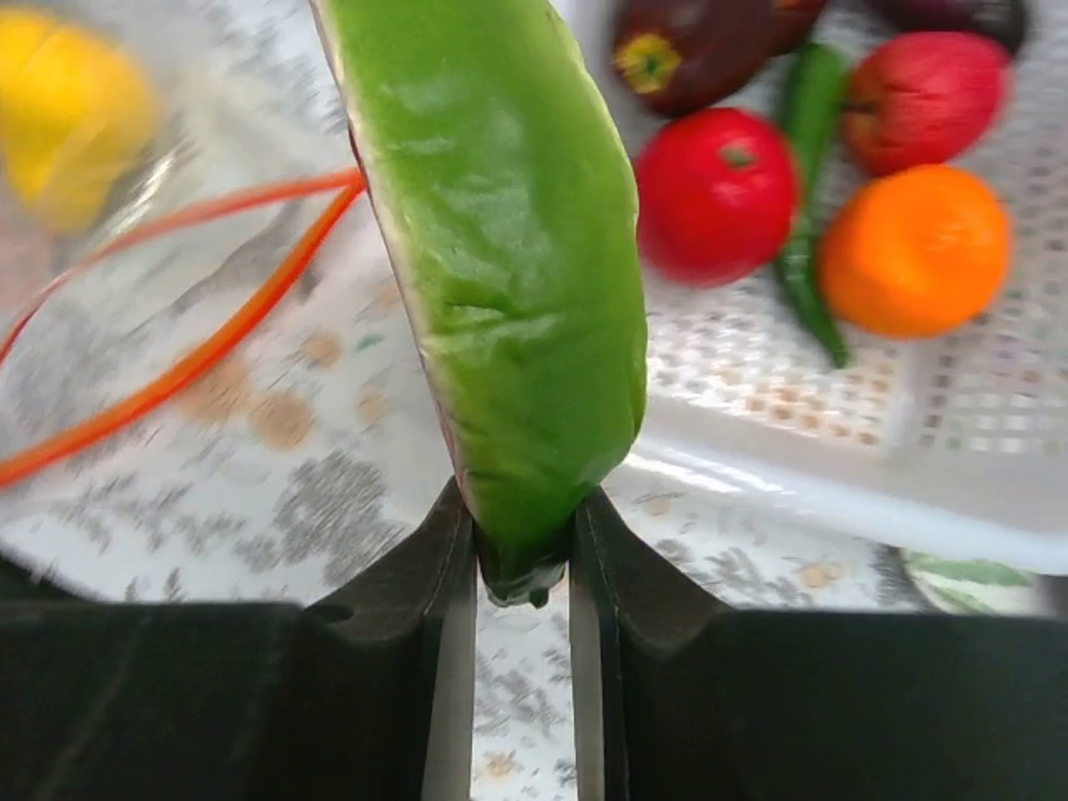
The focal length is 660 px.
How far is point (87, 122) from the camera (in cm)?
28.2
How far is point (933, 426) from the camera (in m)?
0.324
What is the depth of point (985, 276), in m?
0.286
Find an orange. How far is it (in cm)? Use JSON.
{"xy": [918, 251], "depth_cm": 28.6}
